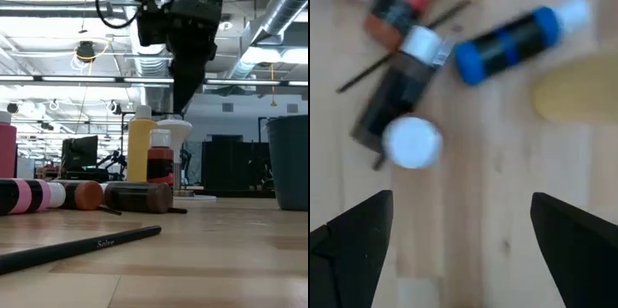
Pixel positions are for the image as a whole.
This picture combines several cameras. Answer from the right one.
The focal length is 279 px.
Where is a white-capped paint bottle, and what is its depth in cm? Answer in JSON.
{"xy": [412, 142], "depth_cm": 14.3}
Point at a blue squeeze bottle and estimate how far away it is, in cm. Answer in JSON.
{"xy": [510, 44], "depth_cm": 20.3}
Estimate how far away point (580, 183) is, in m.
0.246
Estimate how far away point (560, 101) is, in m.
0.188
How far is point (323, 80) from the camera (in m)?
0.237
